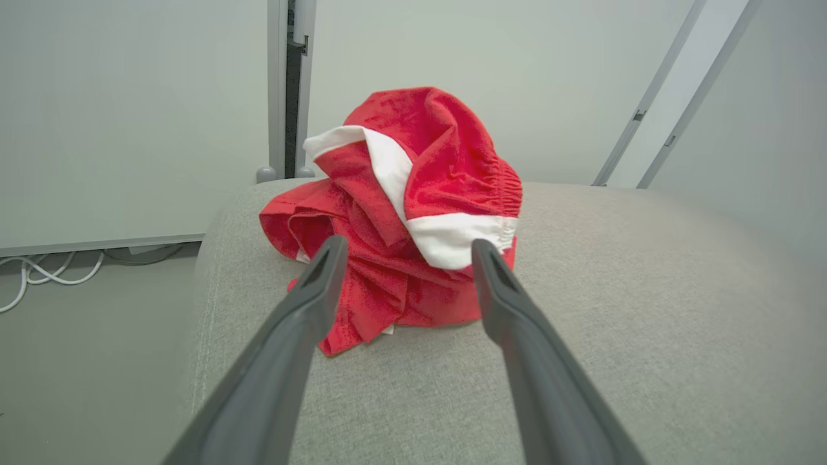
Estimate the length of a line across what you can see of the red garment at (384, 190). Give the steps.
Real size ≈ 17.2 cm
Edge pixels: (348, 116), (449, 323)
Size in pixels = √((449 − 348)² + (323 − 116)²) = 230 px
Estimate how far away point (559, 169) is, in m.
1.06
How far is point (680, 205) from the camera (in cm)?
69.5
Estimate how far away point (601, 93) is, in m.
0.93
